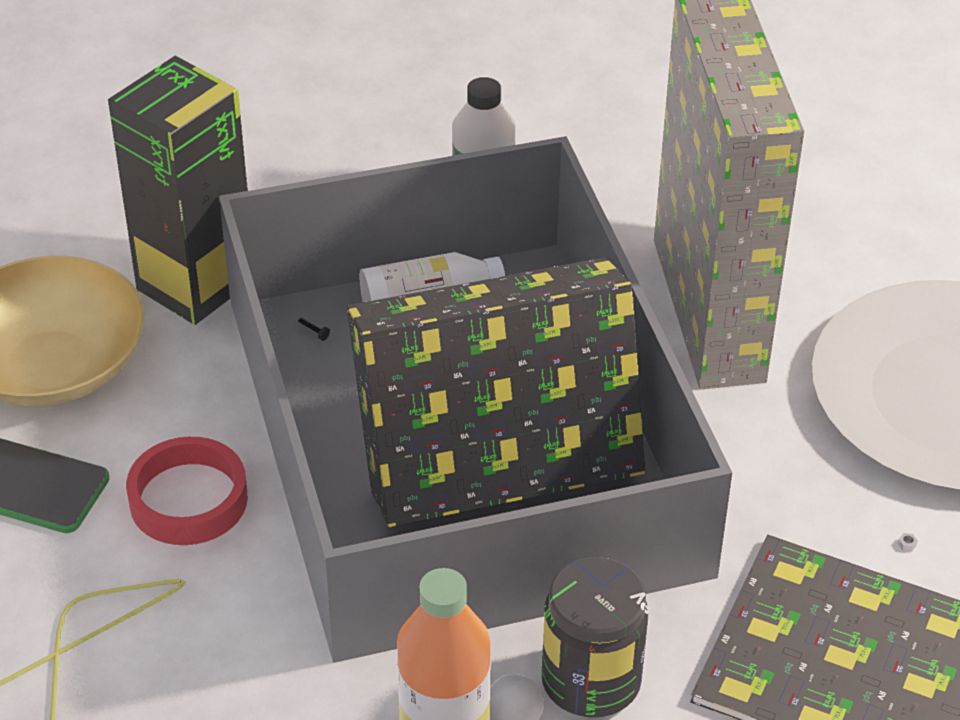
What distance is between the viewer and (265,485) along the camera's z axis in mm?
1630

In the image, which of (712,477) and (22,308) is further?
(22,308)

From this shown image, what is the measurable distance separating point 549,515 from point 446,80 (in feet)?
2.205

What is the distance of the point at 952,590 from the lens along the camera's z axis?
1.559 m

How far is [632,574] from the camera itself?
1.437m

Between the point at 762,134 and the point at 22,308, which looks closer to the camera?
the point at 762,134

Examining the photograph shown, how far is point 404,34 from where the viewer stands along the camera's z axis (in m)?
2.057

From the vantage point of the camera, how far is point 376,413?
5.012ft

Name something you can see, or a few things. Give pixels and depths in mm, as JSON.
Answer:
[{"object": "box", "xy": [498, 389], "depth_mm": 1546}]

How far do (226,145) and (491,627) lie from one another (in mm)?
455

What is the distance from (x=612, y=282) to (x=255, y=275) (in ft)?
1.176

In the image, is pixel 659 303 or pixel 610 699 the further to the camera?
pixel 659 303

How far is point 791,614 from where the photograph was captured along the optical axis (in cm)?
152.9

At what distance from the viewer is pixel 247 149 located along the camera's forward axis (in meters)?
1.927

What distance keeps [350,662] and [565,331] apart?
0.293 metres

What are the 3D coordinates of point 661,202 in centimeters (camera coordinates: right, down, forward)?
(15.8, -13.7, 178.7)

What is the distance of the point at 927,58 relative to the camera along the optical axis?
6.675ft

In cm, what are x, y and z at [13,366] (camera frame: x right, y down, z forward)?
(-38.9, 0.5, 171.7)
